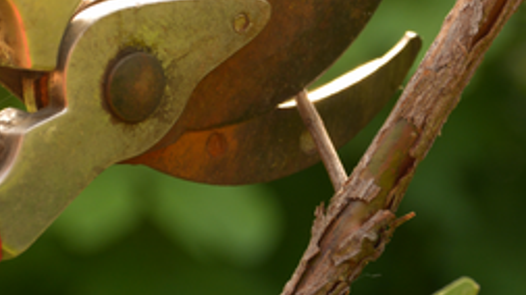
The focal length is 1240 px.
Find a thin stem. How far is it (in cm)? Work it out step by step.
Position in the image: (321, 140)
Edge pixels: (300, 92), (342, 185)
Apparent size = √((342 − 300)² + (185 − 92)²) = 102 px
Real size ≈ 1.8 cm
Distance from the camera = focal length × real size ÷ apparent size = 1240 × 1.8 ÷ 102 = 21.9 cm
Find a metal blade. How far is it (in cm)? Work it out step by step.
Position in the image: (285, 127)
Edge pixels: (129, 163), (418, 52)
Apparent size = √((418 − 129)² + (163 − 52)²) = 310 px
Real size ≈ 5.8 cm
Distance from the camera = focal length × real size ÷ apparent size = 1240 × 5.8 ÷ 310 = 23.2 cm
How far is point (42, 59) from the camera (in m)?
0.211
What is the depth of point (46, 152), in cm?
21.0
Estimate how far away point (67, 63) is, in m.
0.210
